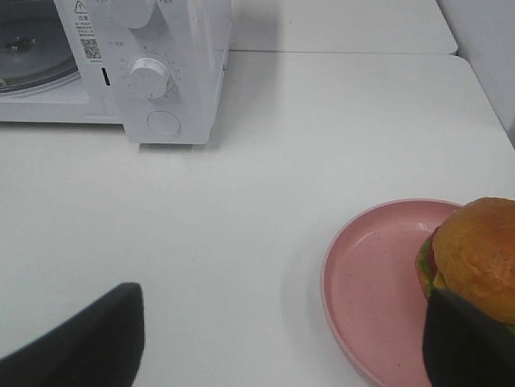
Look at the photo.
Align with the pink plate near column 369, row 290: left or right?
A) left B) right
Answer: B
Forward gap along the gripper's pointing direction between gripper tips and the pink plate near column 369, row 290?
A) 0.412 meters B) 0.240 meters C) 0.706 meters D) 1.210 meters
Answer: B
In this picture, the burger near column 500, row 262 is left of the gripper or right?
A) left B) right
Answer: B
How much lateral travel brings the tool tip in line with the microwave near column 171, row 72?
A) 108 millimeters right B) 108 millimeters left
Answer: B
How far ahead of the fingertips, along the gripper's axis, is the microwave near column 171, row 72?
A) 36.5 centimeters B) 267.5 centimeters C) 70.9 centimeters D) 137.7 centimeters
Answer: A
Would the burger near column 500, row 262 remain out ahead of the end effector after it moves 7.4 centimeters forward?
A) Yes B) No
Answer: A
